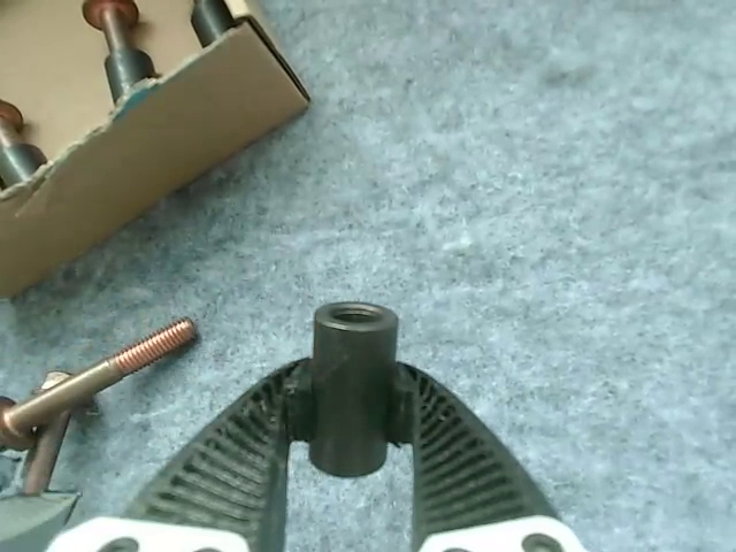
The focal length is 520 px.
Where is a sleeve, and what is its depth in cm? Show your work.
Position in the image: (353, 335)
Opposite edges: (348, 478), (356, 303)
Size in pixels = sqrt((356 - 348)^2 + (478 - 303)^2) = 175 px
Physical size: about 3.9 cm
Depth = focal length * physical size / size in pixels = 520 * 3.9 / 175 = 11.6 cm
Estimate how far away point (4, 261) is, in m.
0.188
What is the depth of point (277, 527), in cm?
8.3
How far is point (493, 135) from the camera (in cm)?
17.5
